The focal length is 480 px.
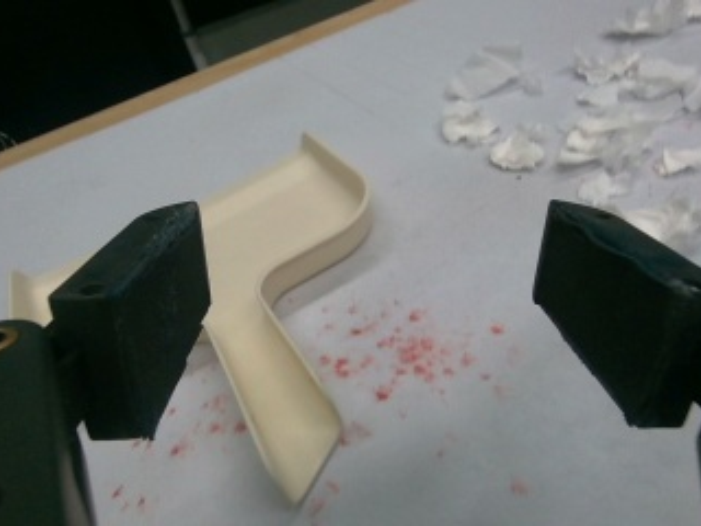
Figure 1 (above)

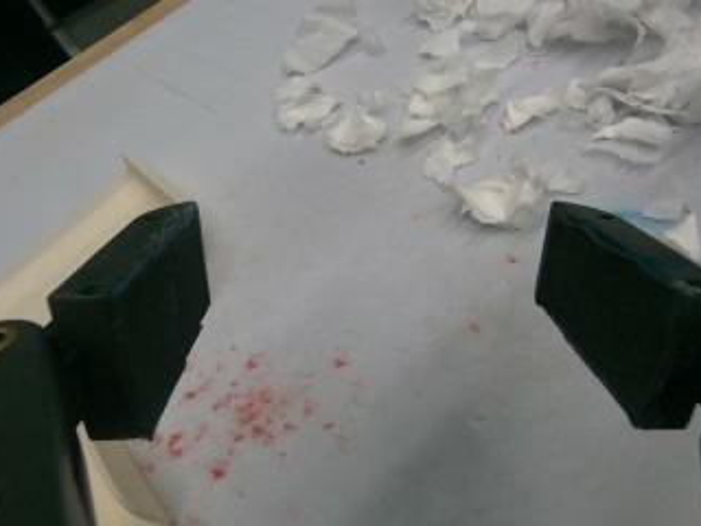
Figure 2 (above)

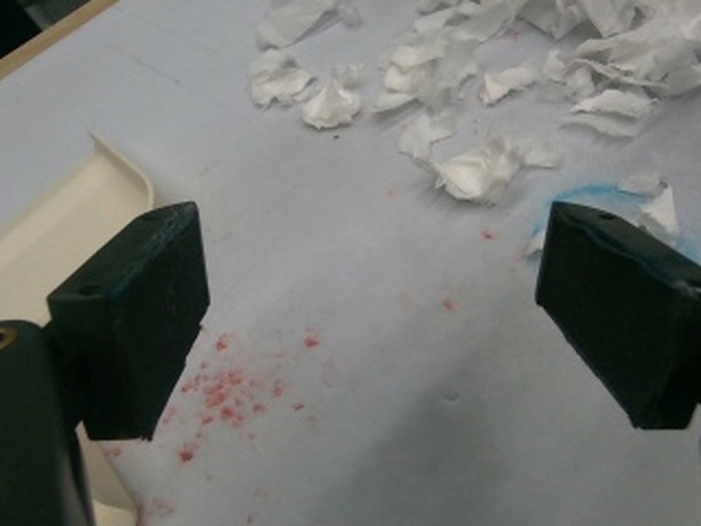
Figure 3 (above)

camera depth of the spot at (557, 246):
10.1 cm.
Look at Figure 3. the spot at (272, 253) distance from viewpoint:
18.0 cm.
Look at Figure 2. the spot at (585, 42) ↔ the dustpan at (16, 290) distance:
29.2 cm.
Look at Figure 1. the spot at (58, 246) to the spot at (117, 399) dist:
24.1 cm.
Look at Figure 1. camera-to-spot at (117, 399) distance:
7.5 cm.
